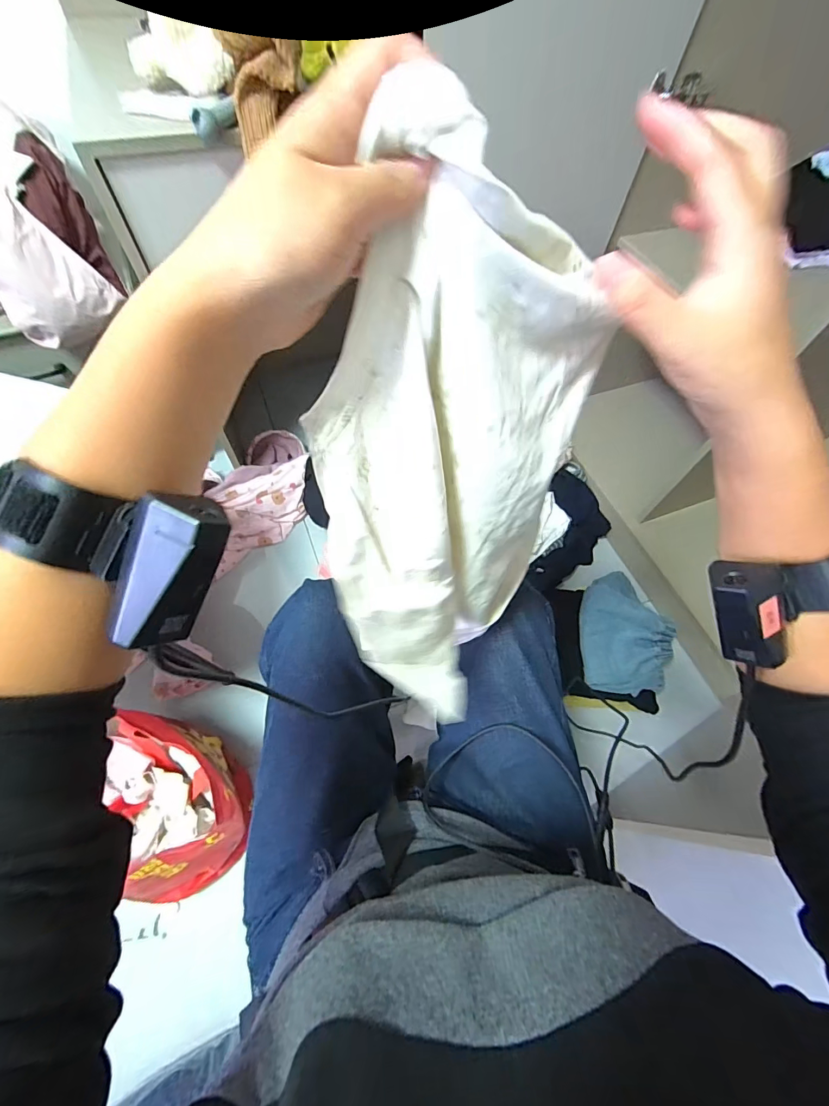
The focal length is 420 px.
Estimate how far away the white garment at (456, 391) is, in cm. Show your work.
Opposite edges: (486, 120), (373, 671)
Physical span ~ 39.7 cm
Span in the image = sqrt((486 - 373)**2 + (671 - 120)**2) = 562 px
Distance from the camera = focal length * physical span / span in the image = 420 * 39.7 / 562 = 29.7 cm
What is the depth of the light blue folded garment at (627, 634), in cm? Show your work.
Opposite edges: (620, 571), (620, 695)
Physical span ~ 27.6 cm
Span in the image = 695 - 571 = 124 px
Distance from the camera = focal length * physical span / span in the image = 420 * 27.6 / 124 = 93.5 cm
